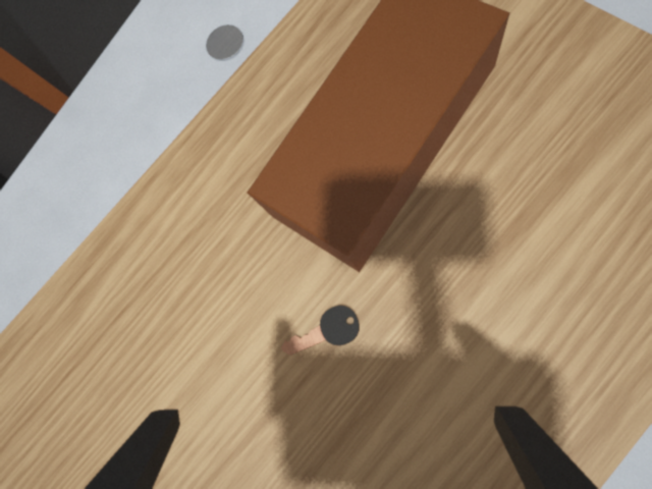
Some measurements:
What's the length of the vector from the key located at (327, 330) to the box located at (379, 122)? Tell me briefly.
Somewhere around 0.103 m.
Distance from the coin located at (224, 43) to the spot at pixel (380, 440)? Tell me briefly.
I'd say 0.245 m.
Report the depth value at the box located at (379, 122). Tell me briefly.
Roughly 0.204 m.
